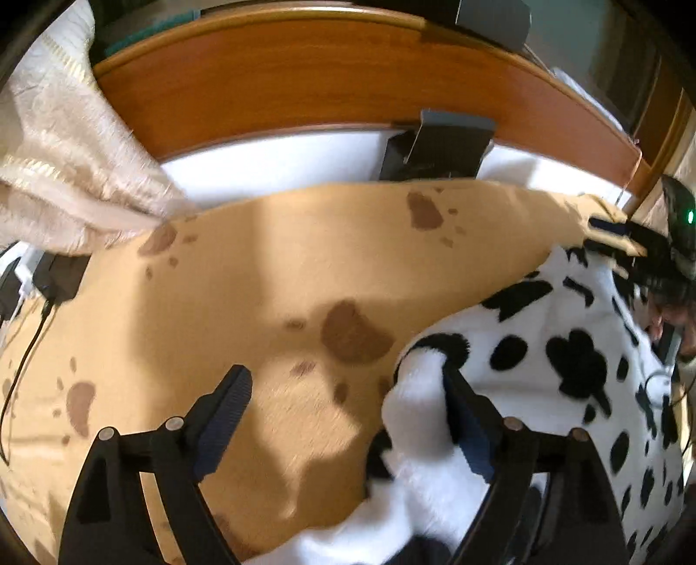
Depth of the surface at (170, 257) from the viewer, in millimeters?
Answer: ~178 mm
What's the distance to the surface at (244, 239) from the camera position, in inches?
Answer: ~7.5 in
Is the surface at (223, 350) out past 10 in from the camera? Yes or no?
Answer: no
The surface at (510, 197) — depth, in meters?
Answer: ~0.254 m
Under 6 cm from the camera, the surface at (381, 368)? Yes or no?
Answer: no
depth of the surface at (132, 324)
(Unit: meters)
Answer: ~0.147 m
